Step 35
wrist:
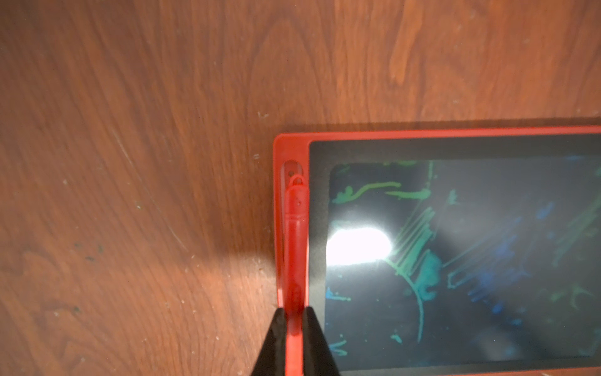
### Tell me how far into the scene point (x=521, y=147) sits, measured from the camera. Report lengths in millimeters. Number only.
90

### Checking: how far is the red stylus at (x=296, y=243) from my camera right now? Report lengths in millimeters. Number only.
81

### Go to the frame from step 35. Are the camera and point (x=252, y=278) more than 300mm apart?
nope

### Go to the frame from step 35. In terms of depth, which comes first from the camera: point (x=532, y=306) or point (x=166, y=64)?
point (x=166, y=64)

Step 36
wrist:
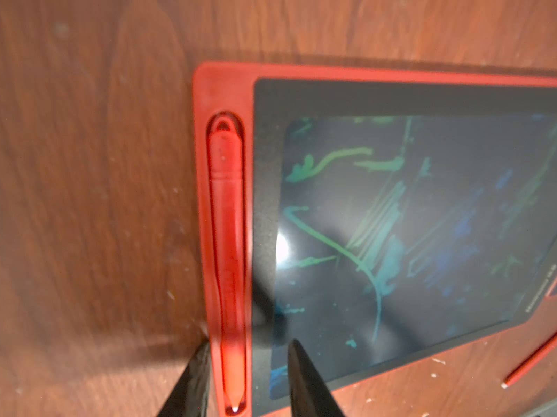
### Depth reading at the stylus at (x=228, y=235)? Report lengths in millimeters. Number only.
69

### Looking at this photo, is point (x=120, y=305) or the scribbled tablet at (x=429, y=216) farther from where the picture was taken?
scribbled tablet at (x=429, y=216)

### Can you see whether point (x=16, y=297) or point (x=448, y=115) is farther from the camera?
point (x=448, y=115)

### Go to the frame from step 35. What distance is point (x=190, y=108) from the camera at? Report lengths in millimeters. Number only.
85

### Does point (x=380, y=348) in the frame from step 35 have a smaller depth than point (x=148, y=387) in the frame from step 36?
nope

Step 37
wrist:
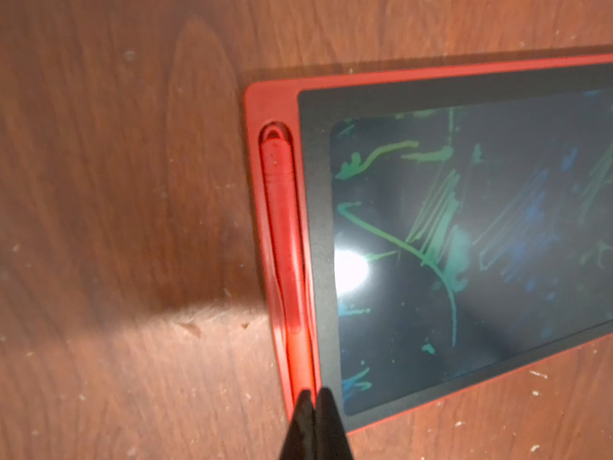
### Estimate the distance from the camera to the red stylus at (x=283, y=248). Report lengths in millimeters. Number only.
102

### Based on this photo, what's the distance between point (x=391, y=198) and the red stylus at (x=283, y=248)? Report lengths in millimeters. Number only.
41

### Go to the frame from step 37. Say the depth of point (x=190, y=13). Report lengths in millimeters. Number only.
77

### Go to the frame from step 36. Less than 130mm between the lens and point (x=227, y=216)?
yep

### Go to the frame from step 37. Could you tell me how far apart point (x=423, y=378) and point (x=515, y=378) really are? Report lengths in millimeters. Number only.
69

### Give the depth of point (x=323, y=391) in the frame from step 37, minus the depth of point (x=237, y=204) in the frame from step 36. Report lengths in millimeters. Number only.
25

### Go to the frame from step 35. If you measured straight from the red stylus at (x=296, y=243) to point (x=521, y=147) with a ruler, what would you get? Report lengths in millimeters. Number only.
104

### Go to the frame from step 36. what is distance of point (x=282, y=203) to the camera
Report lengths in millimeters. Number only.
74

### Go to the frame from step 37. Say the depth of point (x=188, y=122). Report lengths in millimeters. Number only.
86

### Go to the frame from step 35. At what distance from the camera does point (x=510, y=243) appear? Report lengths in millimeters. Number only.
104

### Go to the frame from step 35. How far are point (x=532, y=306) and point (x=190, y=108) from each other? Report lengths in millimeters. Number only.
201

